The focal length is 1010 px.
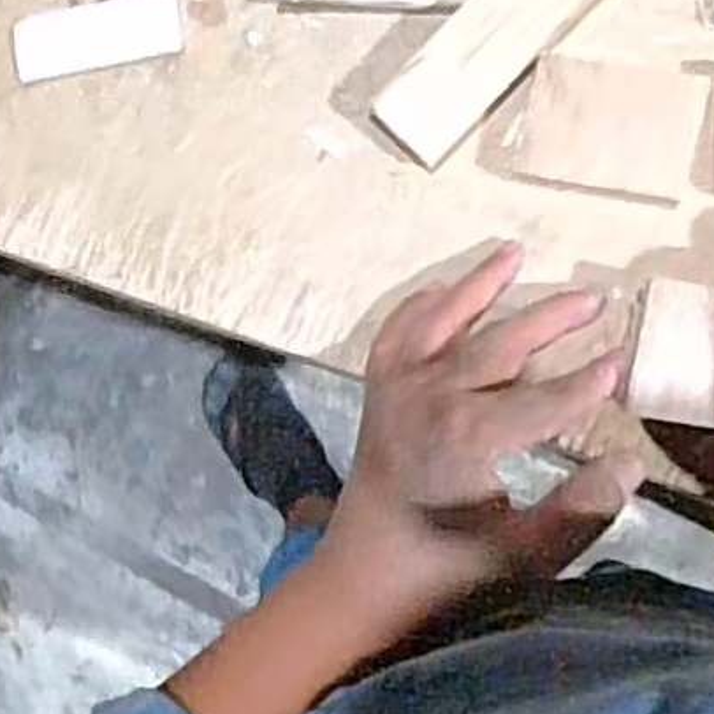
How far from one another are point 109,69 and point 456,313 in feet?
0.62

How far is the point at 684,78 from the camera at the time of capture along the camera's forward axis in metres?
0.41

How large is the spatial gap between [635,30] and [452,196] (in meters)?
0.10

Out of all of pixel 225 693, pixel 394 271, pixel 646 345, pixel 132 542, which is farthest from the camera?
pixel 132 542

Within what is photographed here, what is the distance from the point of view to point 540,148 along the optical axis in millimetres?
405

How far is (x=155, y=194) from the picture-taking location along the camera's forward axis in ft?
1.43

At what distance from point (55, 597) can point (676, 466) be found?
95.1 cm

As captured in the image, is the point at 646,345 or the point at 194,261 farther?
the point at 194,261

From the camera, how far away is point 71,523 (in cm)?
119.5

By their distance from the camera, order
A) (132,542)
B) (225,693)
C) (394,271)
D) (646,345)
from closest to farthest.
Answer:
(225,693), (646,345), (394,271), (132,542)

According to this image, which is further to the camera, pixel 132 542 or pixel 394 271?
pixel 132 542

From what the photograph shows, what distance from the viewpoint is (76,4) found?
0.44 metres

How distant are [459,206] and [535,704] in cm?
21.8

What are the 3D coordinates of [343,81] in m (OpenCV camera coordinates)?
(-0.006, -0.120, 0.435)

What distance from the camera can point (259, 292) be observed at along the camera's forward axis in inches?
16.97

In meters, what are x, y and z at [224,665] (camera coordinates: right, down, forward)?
(-0.048, 0.109, 0.363)

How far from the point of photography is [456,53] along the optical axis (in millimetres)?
412

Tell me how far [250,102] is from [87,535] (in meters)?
0.87

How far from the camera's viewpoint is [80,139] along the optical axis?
0.44m

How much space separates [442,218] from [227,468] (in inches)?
31.49

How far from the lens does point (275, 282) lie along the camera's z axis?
431mm

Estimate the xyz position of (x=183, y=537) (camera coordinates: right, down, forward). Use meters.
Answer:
(-0.203, 0.210, 1.184)

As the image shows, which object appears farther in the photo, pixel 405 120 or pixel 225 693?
pixel 405 120
